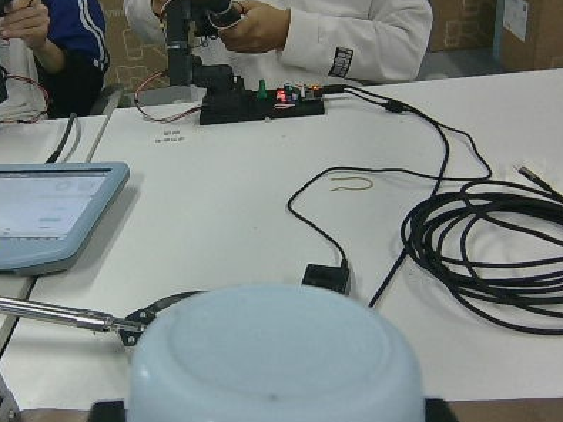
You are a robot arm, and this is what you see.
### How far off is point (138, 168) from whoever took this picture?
Estimated at 0.937 meters.

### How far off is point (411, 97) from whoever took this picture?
Estimated at 1.039 meters.

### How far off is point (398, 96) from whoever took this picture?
Estimated at 1.047 meters.

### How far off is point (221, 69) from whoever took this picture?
Estimated at 1.014 meters.

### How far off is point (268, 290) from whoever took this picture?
Estimated at 0.153 meters.

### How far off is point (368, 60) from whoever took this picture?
Estimated at 1.266 meters.

